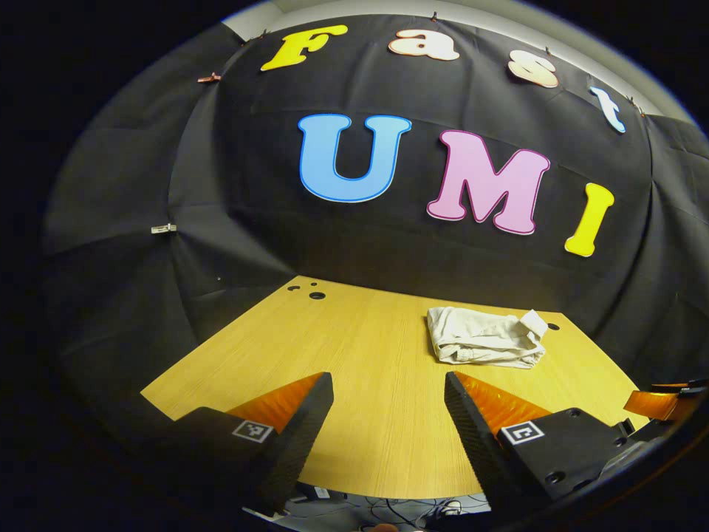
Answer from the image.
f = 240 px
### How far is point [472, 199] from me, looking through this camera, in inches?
23.6 in from the camera.

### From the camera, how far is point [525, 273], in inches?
Depth: 26.3 in.

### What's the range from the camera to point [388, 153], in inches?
23.6 in or so.

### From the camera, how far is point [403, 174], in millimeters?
The camera is 621 mm from point [403, 174].

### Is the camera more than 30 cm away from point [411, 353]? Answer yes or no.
yes

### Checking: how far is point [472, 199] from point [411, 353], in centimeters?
Just about 51.1 cm.

